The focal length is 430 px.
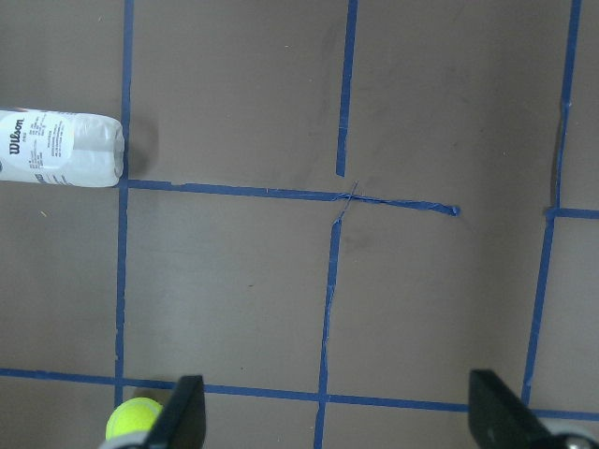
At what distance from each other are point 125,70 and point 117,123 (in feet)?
0.210

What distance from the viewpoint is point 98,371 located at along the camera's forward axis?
1.709 feet

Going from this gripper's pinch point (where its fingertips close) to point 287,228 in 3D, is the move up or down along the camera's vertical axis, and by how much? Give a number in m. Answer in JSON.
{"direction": "up", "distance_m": 0.055}

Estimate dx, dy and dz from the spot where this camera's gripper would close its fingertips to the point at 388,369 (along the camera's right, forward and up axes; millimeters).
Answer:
(92, 351, -112)

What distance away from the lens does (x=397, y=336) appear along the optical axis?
0.506 meters

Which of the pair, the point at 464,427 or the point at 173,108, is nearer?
the point at 173,108

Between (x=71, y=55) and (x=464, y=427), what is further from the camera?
(x=464, y=427)

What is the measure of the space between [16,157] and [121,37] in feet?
0.556

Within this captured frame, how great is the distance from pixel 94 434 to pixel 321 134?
1.491 feet

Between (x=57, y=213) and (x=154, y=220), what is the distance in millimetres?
114

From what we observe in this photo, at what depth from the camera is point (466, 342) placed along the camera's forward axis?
1.656 feet

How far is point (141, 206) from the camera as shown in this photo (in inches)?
19.53

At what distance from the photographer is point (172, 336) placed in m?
0.513

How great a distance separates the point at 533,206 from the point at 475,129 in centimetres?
10.8

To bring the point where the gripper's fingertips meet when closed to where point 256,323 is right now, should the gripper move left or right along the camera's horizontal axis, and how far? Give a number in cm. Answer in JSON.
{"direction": "left", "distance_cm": 6.3}

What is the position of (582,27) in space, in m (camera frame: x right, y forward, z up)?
(0.301, 0.460, 0.212)

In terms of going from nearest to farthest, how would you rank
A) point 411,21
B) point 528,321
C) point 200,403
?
point 200,403 < point 411,21 < point 528,321

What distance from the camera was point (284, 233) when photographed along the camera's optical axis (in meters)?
0.495

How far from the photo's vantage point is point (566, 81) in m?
0.467

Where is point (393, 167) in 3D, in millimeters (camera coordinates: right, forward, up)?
(103, 483, 65)

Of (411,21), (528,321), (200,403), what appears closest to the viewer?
(200,403)

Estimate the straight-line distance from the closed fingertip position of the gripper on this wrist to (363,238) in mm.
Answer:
341

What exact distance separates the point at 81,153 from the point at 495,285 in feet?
1.517

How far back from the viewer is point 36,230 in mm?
503

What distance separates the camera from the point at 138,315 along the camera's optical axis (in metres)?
0.511

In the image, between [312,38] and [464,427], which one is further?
[464,427]

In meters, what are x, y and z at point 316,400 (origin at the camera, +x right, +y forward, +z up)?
(0.019, 0.518, -0.209)
